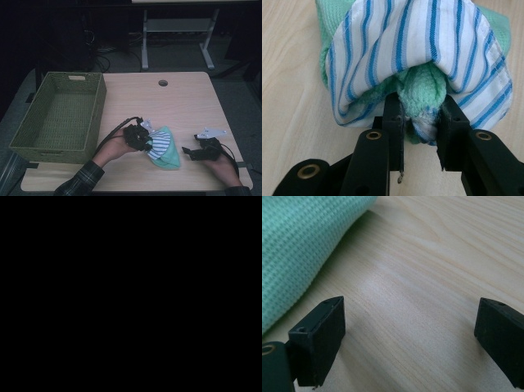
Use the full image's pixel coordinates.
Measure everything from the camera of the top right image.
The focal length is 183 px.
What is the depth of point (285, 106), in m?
0.14
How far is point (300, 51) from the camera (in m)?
0.15
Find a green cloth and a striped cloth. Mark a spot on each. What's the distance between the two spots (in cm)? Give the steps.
Green cloth: at (422, 89), depth ≈ 8.7 cm
Striped cloth: at (412, 41), depth ≈ 7.3 cm
Offset in the image plane ≈ 1.9 cm
Depth offset = 8.7 − 7.3 = 1.4 cm
Total distance = √(offset in the image plane² + depth offset²) = √(1.9² + 1.4²) = 2.4 cm
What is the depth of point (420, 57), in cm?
7.3
